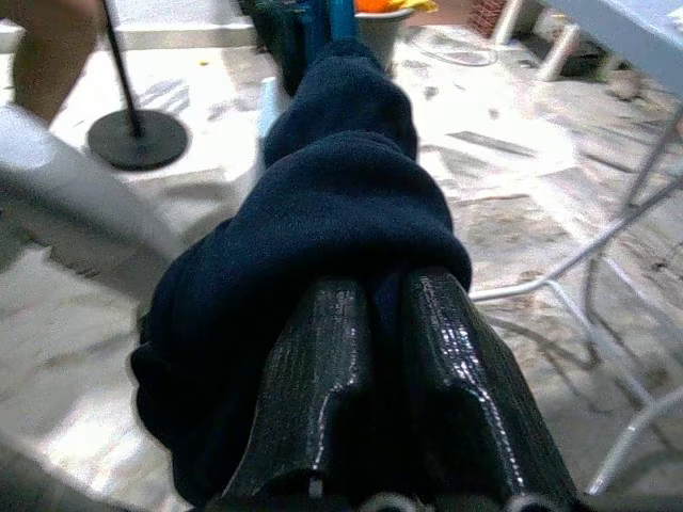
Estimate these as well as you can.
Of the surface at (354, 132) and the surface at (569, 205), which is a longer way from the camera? The surface at (569, 205)
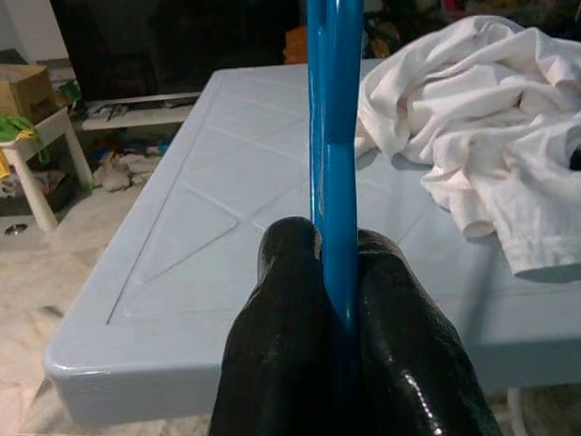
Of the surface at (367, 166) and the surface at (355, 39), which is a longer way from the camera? The surface at (367, 166)
